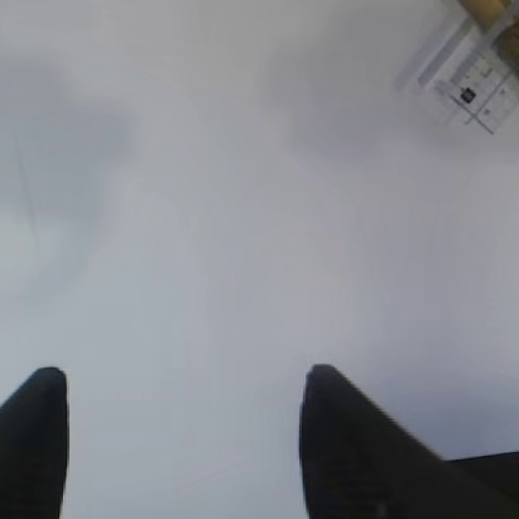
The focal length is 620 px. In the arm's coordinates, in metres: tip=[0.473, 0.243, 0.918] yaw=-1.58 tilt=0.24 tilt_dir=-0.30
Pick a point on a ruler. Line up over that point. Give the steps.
Ruler: at (471, 89)
Going straight down, the gripper lands at: (156, 270)
Gap right in the picture: about 0.131 m
Gap up in the picture: about 0.077 m
Picture right, in the arm's axes = (cos(yaw), sin(yaw)) = (cos(-1.58), sin(-1.58)) = (-0.009, -1.000)
Picture up, in the arm's axes = (-sin(yaw), cos(yaw)) = (1.000, -0.009)
Move = gap right * picture right + gap up * picture up = 0.131 * (-0.009, -1.000) + 0.077 * (1.000, -0.009) = (0.076, -0.132) m
Goal = tip + move = (0.473, 0.243) + (0.076, -0.132) = (0.549, 0.111) m
Length of the move = sqrt(0.076^2 + (-0.132)^2) = 0.152 m
Lined up before the move (within 0.02 m)? 0.152 >= 0.02, so no
